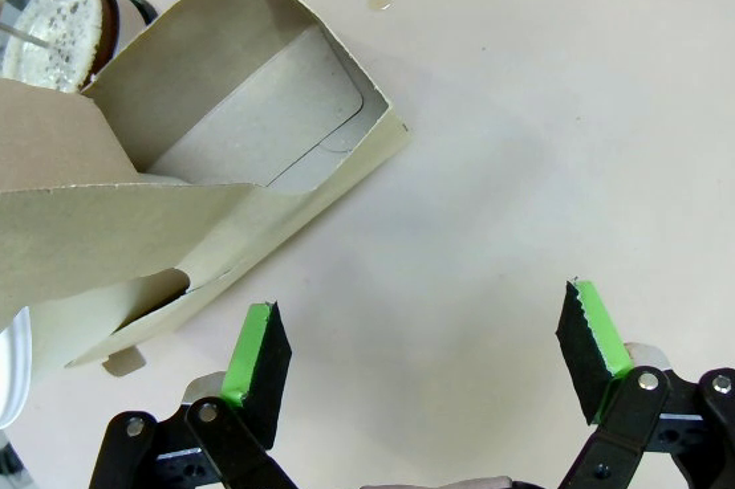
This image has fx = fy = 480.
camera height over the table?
23.8 cm
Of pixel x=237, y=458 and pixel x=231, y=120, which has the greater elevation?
Pixel x=237, y=458
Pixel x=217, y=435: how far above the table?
16.0 cm
